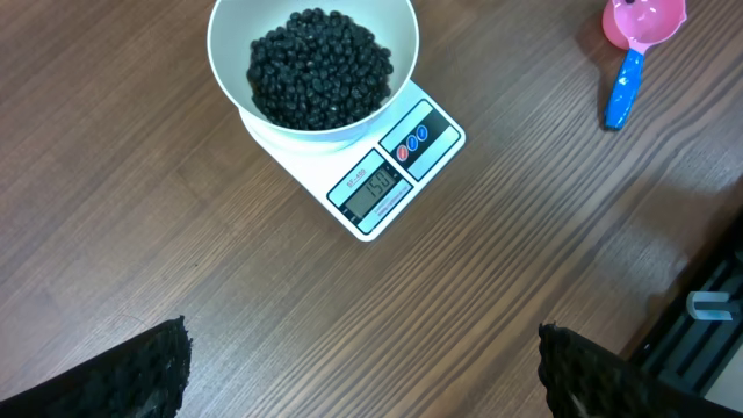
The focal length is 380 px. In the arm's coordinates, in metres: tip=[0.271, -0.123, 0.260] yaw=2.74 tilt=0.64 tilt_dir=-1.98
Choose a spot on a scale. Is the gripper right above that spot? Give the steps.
Scale: pixel (365, 175)
Going straight down, the gripper lands at: (369, 295)
Error right in the image ~ -0.005 m
Error up in the image ~ 0.112 m
Image right, in the arm's axes = (cos(yaw), sin(yaw)) = (cos(2.74), sin(2.74)) = (-0.920, 0.391)
Image up, in the arm's axes = (-sin(yaw), cos(yaw)) = (-0.391, -0.920)
Move = error right * image right + error up * image up = -0.005 * (-0.920, 0.391) + 0.112 * (-0.391, -0.920) = (-0.039, -0.105) m
New position = tip + move = (0.271, -0.123) + (-0.039, -0.105) = (0.232, -0.228) m
Distance to move = sqrt((-0.039)**2 + (-0.105)**2) = 0.112 m
Lined up (within 0.02 m)? 0.112 >= 0.02, so no
